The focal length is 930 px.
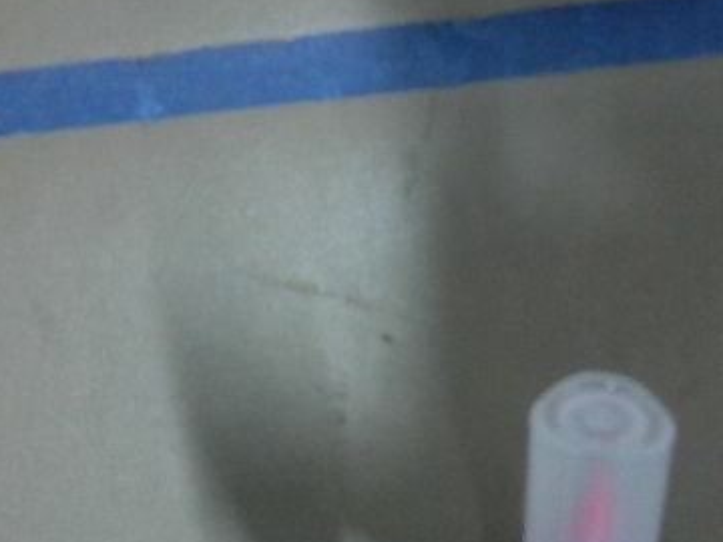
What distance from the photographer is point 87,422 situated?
0.534 ft

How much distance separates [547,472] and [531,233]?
38mm

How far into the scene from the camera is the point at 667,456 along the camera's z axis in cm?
14.6

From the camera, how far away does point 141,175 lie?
155mm

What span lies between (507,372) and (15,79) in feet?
0.30

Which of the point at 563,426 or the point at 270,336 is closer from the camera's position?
the point at 563,426

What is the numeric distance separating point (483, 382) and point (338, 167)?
4.2 cm

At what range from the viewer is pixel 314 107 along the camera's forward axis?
14.9cm

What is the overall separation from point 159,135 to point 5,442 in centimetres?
5.9

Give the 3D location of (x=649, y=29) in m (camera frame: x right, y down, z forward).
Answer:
(0.044, -0.038, 0.140)

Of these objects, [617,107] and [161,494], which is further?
[161,494]

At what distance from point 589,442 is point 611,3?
0.220 feet

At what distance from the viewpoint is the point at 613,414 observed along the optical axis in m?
0.14

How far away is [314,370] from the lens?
0.16m

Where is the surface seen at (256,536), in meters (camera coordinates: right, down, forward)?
(-0.018, 0.045, 0.162)

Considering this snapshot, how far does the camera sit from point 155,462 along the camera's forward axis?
16.2 cm

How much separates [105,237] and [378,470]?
0.06 meters

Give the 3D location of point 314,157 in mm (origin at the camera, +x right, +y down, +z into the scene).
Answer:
(-7, -18, 151)

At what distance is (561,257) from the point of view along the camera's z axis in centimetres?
14.7

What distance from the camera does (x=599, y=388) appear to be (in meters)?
0.15

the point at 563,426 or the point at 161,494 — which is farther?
the point at 161,494
